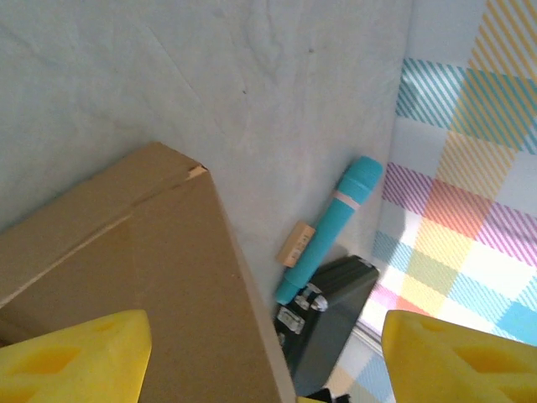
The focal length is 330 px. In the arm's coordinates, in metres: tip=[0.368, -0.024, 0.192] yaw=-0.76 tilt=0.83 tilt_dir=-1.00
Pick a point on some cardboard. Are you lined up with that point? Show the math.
Cardboard: pixel (138, 237)
Where the gripper would land if lowered straight down: (49, 145)
Offset right in the image ≈ 0.006 m
Offset up in the image ≈ -0.030 m
Image right, in the arm's axes = (cos(yaw), sin(yaw)) = (cos(-0.76), sin(-0.76)) = (0.725, -0.689)
Image up, in the arm's axes = (-sin(yaw), cos(yaw)) = (0.689, 0.725)
Move = offset right · image right + offset up · image up = 0.006 · (0.725, -0.689) + (-0.030) · (0.689, 0.725) = (-0.016, -0.026) m
Goal = tip + move = (0.368, -0.024) + (-0.016, -0.026) = (0.352, -0.050) m
Distance to move = √((-0.016)² + (-0.026)²) = 0.031 m
Lined up (within 0.02 m)? 0.031 ≥ 0.02, so no
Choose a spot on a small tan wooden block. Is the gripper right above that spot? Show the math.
Small tan wooden block: pixel (297, 241)
Where the gripper would land if lowered straight down: (49, 145)
Offset right in the image ≈ 0.219 m
Offset up in the image ≈ -0.211 m
Image right, in the arm's axes = (cos(yaw), sin(yaw)) = (cos(-0.76), sin(-0.76)) = (0.725, -0.689)
Image up, in the arm's axes = (-sin(yaw), cos(yaw)) = (0.689, 0.725)
Move = offset right · image right + offset up · image up = 0.219 · (0.725, -0.689) + (-0.211) · (0.689, 0.725) = (0.013, -0.304) m
Goal = tip + move = (0.368, -0.024) + (0.013, -0.304) = (0.381, -0.328) m
Distance to move = √(0.013² + (-0.304)²) = 0.304 m
Lined up (within 0.02 m)? 0.304 ≥ 0.02, so no
